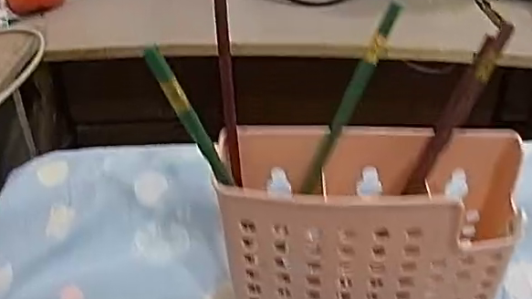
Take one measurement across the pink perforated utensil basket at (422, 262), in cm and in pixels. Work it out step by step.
Actual span ~ 17.9 cm
Edges: (224, 238), (518, 238)
Span in the image = 518 - 224 = 294 px
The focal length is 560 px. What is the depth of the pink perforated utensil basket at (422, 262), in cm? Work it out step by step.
Distance from the camera = focal length * actual span / span in the image = 560 * 17.9 / 294 = 34.1 cm
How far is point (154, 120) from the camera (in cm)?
87.4
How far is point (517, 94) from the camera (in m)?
0.918
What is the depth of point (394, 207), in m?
0.303
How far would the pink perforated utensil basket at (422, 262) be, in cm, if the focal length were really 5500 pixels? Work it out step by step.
Distance from the camera = focal length * actual span / span in the image = 5500 * 17.9 / 294 = 334.9 cm
